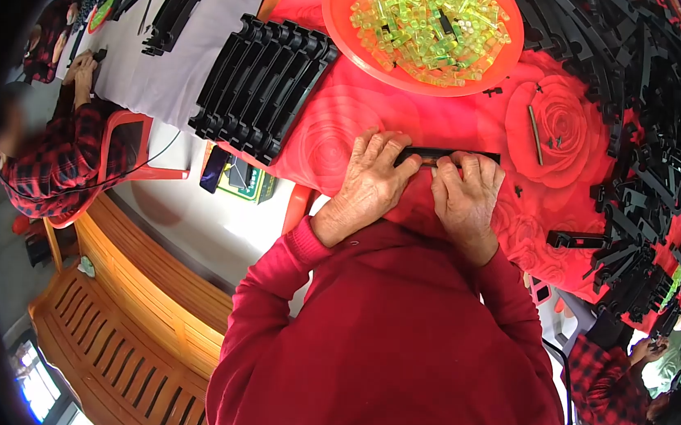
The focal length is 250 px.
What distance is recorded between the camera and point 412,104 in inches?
12.17

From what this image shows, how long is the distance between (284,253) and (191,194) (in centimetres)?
95.5

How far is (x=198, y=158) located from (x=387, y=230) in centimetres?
95.2

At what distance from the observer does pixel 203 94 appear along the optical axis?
0.316m

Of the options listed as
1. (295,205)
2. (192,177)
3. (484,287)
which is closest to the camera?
(484,287)

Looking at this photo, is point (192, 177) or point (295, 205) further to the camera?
point (192, 177)

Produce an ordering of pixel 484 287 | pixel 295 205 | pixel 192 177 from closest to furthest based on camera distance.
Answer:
1. pixel 484 287
2. pixel 295 205
3. pixel 192 177

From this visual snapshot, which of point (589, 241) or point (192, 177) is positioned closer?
point (589, 241)

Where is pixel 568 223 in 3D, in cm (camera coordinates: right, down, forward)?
(42.4, 2.0, 32.6)

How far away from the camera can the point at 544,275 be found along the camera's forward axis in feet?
1.192

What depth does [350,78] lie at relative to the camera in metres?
0.310

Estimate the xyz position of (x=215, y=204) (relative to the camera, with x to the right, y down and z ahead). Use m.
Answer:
(-0.551, -0.035, 1.011)

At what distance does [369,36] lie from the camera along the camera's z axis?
10.65 inches

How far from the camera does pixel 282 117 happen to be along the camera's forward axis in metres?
0.319

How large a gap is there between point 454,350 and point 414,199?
21.3cm

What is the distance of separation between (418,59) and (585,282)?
0.586m

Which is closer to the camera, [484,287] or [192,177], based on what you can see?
[484,287]

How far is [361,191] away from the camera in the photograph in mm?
280

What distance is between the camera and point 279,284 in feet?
1.057

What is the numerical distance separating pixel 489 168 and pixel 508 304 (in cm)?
19.8

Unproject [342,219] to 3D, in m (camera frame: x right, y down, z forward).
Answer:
(0.002, 0.008, 0.304)

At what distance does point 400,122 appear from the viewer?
1.050 feet

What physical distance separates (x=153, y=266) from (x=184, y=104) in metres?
0.863
